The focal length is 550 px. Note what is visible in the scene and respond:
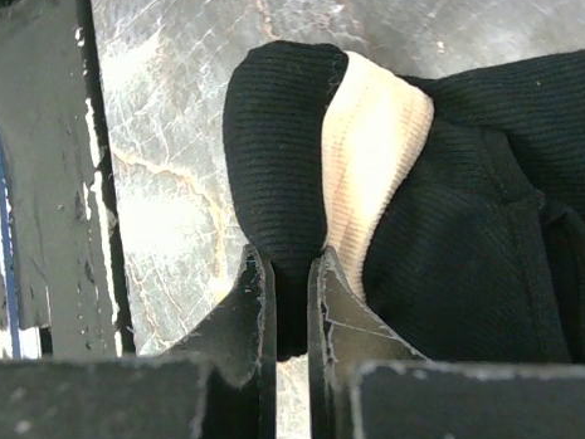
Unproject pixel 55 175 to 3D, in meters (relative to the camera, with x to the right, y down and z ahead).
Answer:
(-0.104, -0.020, 0.240)

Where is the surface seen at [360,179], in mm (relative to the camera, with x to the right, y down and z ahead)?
(18, -11, 146)

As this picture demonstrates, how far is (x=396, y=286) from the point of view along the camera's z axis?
0.143 metres

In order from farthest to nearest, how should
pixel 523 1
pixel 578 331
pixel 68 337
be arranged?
1. pixel 68 337
2. pixel 523 1
3. pixel 578 331

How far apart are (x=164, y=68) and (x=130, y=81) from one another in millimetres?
18

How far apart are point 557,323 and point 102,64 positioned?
0.653 ft

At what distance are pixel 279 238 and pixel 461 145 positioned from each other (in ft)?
0.184

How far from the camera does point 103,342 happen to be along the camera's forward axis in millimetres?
223

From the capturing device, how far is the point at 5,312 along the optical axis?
0.807 ft

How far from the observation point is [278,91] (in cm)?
13.9

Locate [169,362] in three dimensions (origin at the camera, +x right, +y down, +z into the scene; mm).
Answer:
(-8, 9, 35)

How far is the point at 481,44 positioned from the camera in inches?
6.20

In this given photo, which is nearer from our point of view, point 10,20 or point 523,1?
point 523,1

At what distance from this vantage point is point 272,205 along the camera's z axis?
13.2cm

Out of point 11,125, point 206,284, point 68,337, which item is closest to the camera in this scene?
point 206,284

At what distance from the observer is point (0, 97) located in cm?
25.7

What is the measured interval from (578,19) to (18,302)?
24.5 centimetres

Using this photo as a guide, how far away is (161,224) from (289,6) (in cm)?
9.4

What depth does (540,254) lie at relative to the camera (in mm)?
128

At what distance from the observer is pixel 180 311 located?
0.206m

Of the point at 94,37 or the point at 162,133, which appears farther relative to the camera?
the point at 94,37

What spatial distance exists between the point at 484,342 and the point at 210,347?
80 mm

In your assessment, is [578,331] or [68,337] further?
[68,337]
